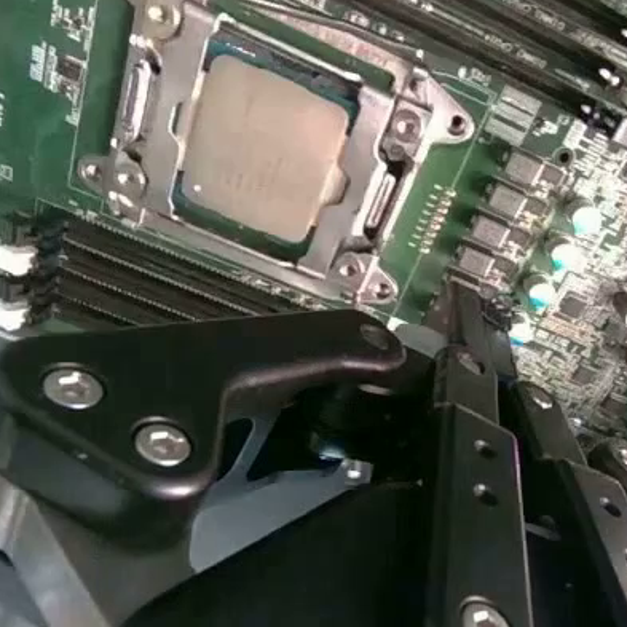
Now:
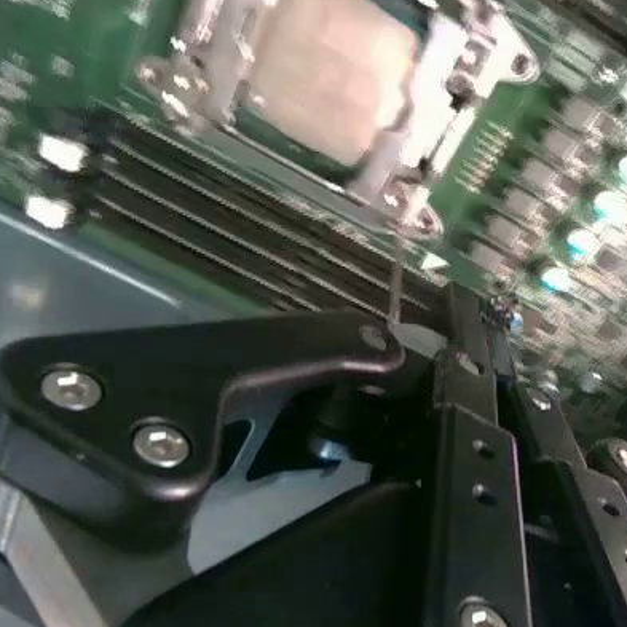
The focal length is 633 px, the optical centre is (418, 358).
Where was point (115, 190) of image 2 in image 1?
[73, 285]
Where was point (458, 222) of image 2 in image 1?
[415, 284]
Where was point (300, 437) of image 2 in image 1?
on the gripper
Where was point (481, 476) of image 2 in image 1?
on the gripper
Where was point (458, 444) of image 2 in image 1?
on the gripper
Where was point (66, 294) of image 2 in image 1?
hidden
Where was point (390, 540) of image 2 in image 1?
on the gripper
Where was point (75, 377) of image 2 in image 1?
on the gripper
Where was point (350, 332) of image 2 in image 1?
on the gripper
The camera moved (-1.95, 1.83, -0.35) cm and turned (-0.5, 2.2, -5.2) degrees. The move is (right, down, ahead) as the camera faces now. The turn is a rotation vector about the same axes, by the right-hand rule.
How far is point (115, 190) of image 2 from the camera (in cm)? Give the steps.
Match in image 1: (73, 285)
Lens distortion: small
Without the rotation = (73, 285) rotated by (0.5, -2.2, 5.2) degrees = (49, 245)
Shift in x = 49 - 115 = -66 px
Pixels from centre = 49 - 418 = -369 px
Depth = (focal length * move right - pixels from centre * move ahead) / shift = (633 * (-1.95) - (-369) * (-0.35)) / (-66) = (-1234.35 - 129.15) / (-66) = -1363.5 / (-66) = 20.7 cm
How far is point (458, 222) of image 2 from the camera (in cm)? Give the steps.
Match in image 1: (415, 284)
Lens distortion: small
Without the rotation = (415, 284) rotated by (0.5, -2.2, 5.2) degrees = (398, 277)
Shift in x = 398 - 458 = -60 px
Pixels from centre = 398 - 418 = -20 px
Depth = (focal length * move right - pixels from centre * move ahead) / shift = (633 * (-1.95) - (-20) * (-0.35)) / (-60) = (-1234.35 - 7) / (-60) = -1241.35 / (-60) = 20.7 cm
